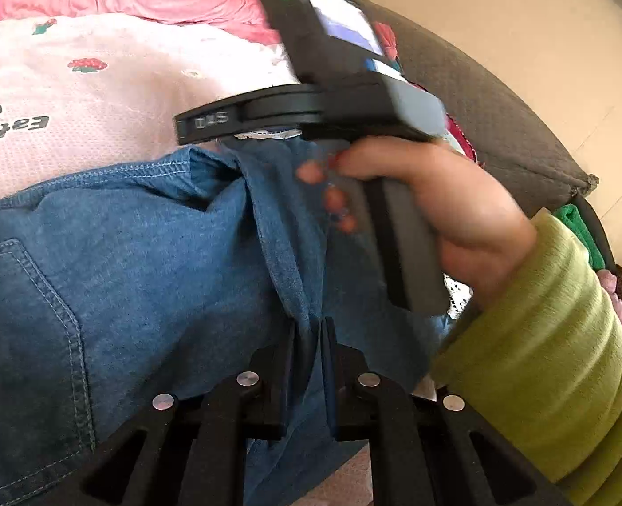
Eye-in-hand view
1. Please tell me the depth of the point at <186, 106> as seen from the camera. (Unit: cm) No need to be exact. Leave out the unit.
24
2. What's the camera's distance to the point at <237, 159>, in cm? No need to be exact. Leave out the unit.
17
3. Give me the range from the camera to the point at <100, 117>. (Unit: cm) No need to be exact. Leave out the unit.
16
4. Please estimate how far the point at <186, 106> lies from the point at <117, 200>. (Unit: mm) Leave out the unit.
170
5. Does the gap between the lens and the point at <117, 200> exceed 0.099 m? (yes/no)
yes
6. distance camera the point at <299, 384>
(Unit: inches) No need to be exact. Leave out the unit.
5
